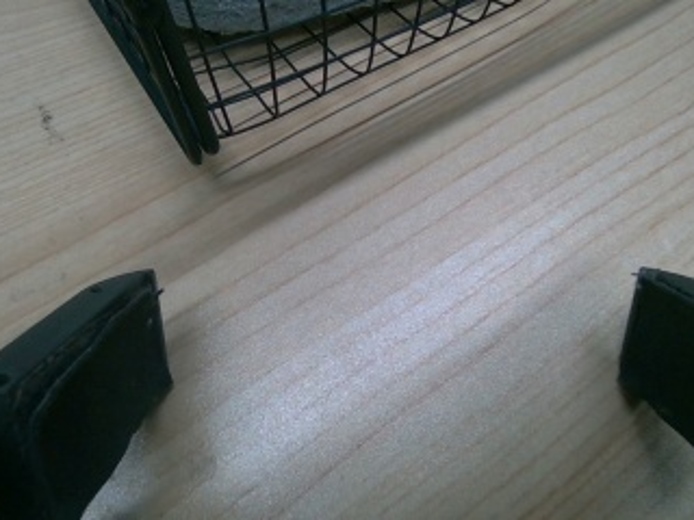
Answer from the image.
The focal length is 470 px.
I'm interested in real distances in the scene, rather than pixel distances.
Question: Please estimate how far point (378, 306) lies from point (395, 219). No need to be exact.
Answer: 1 inch

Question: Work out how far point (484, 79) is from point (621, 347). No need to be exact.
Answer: 3 inches

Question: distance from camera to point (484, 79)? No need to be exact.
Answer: 5 inches

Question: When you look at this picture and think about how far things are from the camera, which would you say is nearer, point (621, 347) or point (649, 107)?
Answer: Point (621, 347)

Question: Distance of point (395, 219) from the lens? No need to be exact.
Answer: 4 inches

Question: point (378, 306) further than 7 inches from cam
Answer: No

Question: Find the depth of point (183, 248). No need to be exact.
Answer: 4 inches

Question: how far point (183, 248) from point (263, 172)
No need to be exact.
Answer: 1 inch

